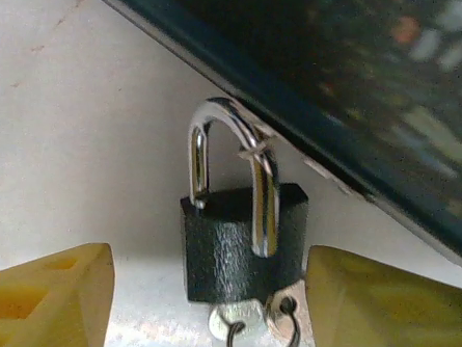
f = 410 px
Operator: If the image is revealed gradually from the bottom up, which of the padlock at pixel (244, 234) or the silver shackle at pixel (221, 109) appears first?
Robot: the padlock
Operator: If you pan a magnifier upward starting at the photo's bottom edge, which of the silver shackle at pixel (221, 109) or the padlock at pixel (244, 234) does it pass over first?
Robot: the padlock
